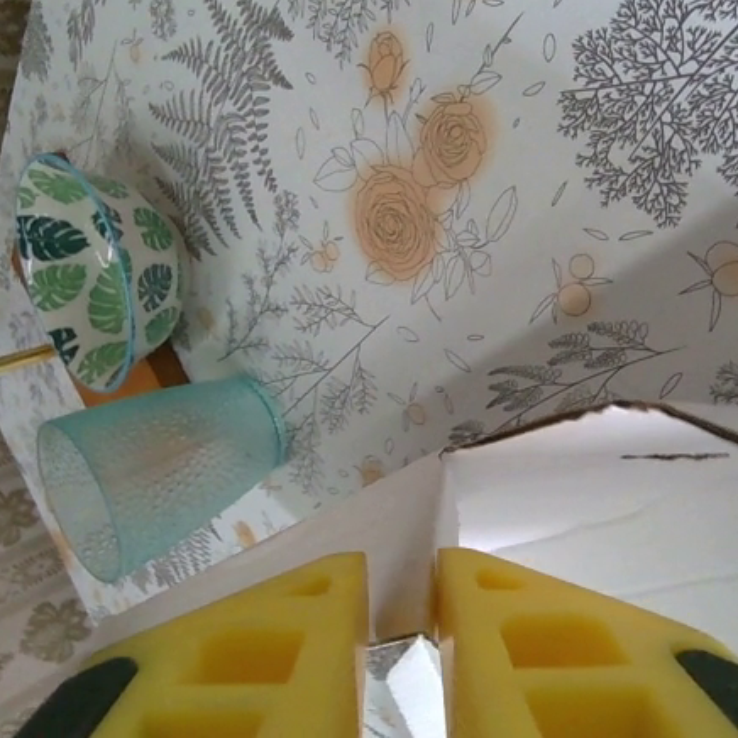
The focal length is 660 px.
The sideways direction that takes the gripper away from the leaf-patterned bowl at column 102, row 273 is right.
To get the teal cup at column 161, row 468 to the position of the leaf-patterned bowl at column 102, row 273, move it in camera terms 2.8 inches left, 3.6 inches up and 4.2 inches forward.
